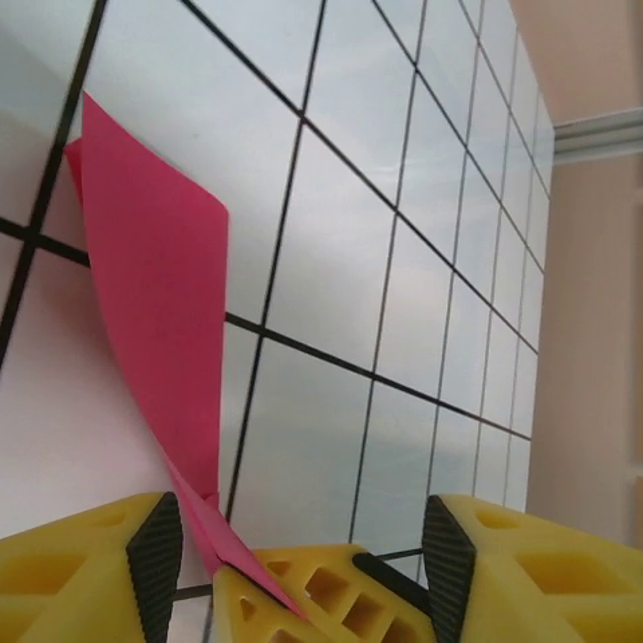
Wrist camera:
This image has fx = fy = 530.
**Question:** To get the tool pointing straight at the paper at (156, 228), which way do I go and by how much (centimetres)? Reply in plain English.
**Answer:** Approximately 4.7 centimetres left and 2.4 centimetres up.

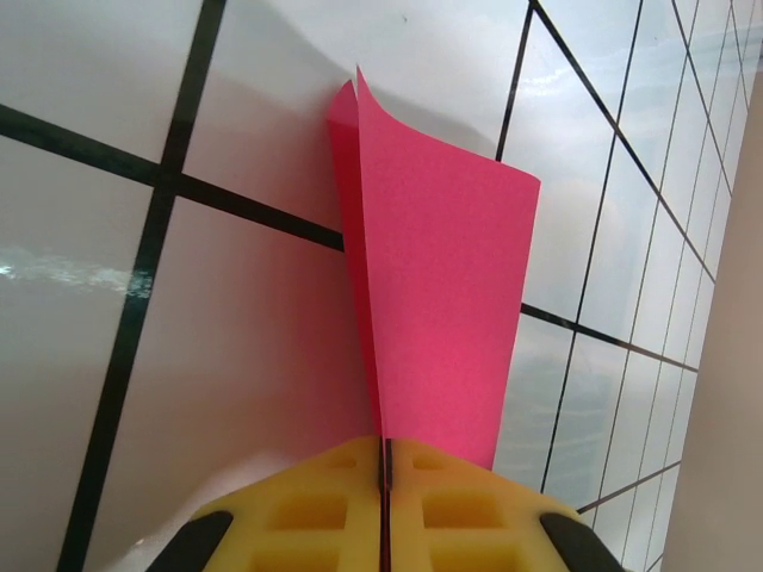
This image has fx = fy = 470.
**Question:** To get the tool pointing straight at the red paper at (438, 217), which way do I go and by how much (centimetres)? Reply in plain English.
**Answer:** Approximately 1.3 centimetres right and 3.5 centimetres up.

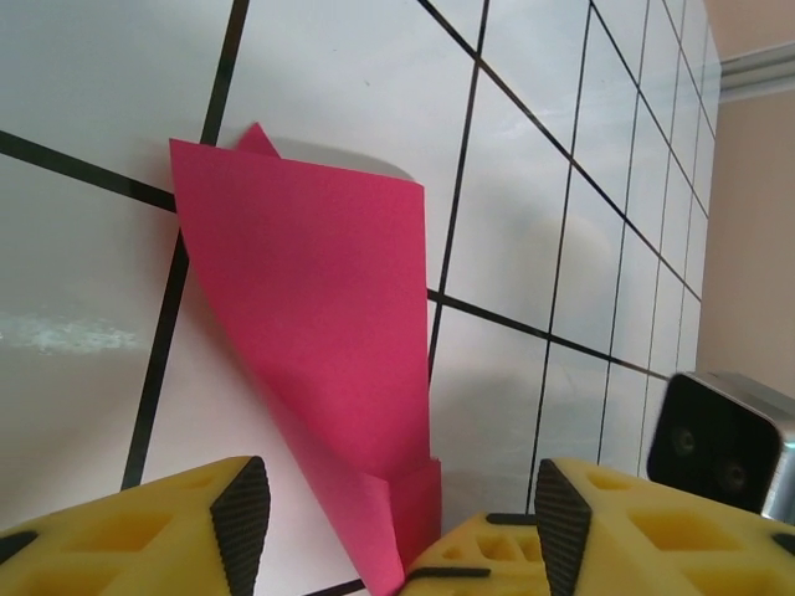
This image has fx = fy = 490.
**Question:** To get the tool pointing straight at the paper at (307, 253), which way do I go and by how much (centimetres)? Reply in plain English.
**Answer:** Approximately 2.6 centimetres left and 2.4 centimetres up.

